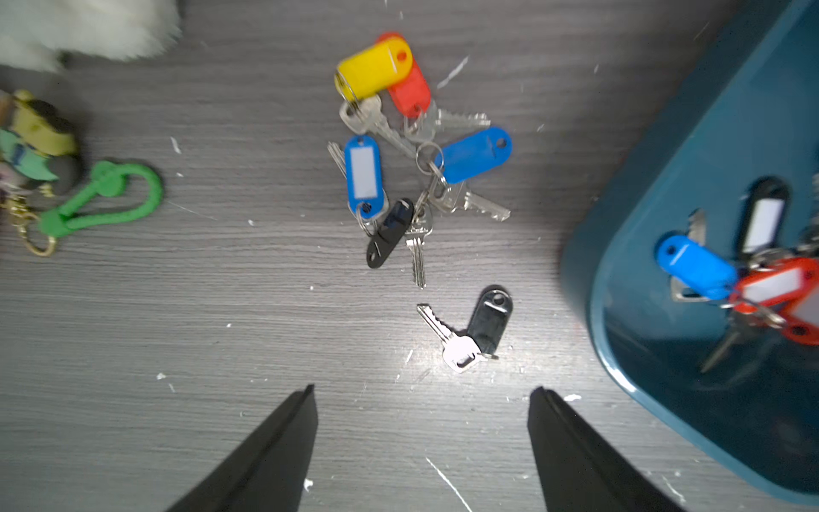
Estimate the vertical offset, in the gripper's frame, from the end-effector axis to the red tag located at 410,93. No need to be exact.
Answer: The gripper's vertical error to the red tag located at 410,93, expressed in its own frame, is 9 centimeters up.
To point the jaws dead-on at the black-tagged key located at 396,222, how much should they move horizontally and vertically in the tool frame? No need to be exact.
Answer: Move 1 centimeter to the left and 2 centimeters up.
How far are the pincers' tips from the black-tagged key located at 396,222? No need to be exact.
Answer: It measures 10 centimeters.
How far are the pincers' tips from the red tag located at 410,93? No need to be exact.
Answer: It measures 16 centimeters.
